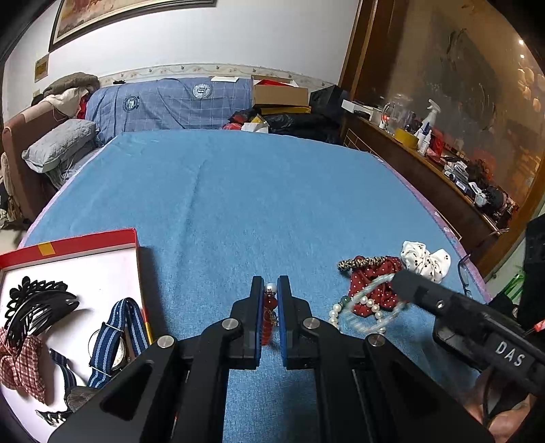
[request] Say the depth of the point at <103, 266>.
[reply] 17.6 centimetres
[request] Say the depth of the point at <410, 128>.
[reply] 71.9 centimetres
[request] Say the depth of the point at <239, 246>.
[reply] 24.9 centimetres
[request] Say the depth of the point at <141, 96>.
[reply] 112.2 centimetres
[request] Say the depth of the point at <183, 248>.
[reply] 22.8 centimetres
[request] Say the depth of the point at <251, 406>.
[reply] 12.2 centimetres
